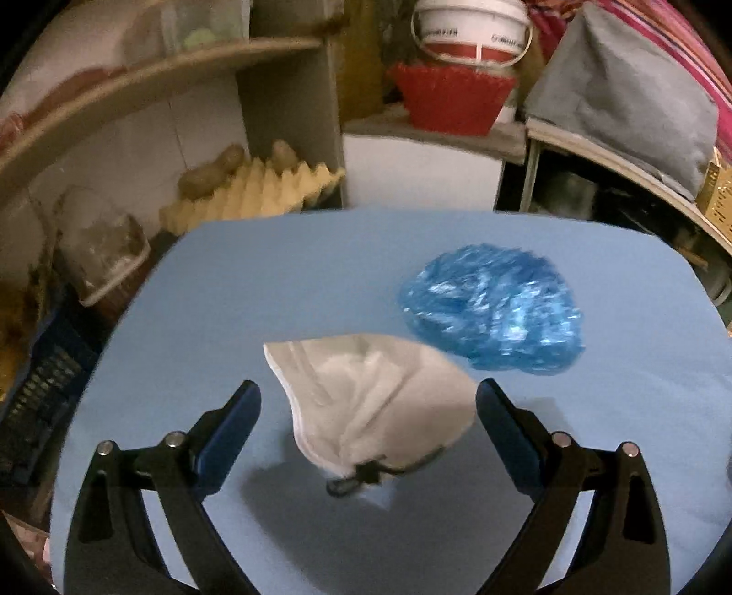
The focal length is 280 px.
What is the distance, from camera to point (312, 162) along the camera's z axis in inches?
20.29

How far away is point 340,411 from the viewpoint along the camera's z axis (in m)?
0.113

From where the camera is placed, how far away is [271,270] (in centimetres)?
22.0

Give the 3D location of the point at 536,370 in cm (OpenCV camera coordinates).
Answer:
(10.2, 4.2, 14.3)

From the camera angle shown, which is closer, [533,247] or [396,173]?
[533,247]

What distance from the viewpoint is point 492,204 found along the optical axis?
43.5 cm

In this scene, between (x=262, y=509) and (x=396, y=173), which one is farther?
(x=396, y=173)

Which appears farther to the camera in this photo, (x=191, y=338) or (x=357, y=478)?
(x=191, y=338)

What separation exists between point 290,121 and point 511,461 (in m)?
0.606

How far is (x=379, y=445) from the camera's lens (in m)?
0.102

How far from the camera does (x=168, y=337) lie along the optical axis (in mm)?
178

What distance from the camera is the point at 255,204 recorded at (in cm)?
41.2

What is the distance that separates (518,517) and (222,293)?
248 mm

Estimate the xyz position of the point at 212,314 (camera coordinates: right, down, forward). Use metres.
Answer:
(-0.117, 0.011, 0.192)

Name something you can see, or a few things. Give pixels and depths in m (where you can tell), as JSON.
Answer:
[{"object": "white bucket", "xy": [473, 27]}, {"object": "red basket", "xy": [452, 98], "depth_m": 0.356}, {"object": "crumpled blue plastic cover", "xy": [492, 309], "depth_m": 0.143}, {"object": "crumpled white face mask", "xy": [370, 398], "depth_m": 0.115}, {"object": "blue table", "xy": [228, 293], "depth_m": 0.206}]

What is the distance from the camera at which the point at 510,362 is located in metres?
0.142

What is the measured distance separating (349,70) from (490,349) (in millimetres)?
608

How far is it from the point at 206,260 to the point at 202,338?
99 mm
